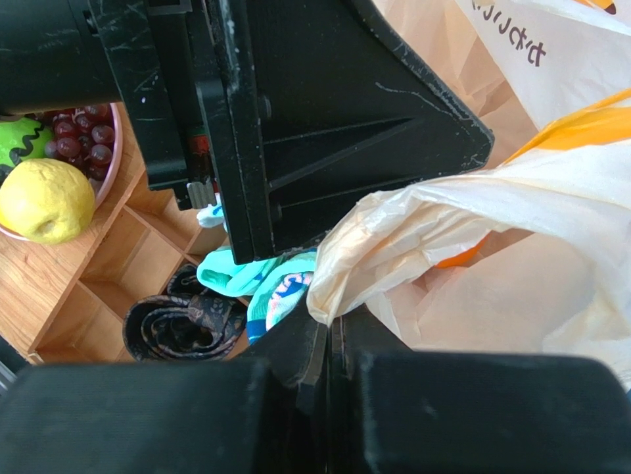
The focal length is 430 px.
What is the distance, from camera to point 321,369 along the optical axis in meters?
0.074

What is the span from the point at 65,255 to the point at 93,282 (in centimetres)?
8.8

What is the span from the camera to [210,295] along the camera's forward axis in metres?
0.350

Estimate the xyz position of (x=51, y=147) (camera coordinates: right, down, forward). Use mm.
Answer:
(-259, -88, 422)

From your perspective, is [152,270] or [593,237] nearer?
[593,237]

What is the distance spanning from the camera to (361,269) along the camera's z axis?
0.106 meters

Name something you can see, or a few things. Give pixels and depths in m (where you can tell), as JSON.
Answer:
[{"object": "plastic bag", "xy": [557, 247]}, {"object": "pink plate", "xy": [110, 163], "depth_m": 0.437}]

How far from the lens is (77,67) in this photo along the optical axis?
100 mm

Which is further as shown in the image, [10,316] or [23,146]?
[10,316]

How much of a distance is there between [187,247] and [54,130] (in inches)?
7.84

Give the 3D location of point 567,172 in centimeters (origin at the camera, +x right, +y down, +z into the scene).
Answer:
(7.2, -1.8, 11.8)

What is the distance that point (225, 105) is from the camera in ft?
0.274

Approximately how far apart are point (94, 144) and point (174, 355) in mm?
232

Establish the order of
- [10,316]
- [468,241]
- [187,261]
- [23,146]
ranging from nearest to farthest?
[468,241] < [187,261] < [23,146] < [10,316]

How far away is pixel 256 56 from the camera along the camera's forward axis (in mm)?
91

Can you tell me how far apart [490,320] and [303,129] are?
89mm

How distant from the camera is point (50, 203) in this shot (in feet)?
1.226

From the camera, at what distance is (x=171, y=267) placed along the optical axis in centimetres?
43.1
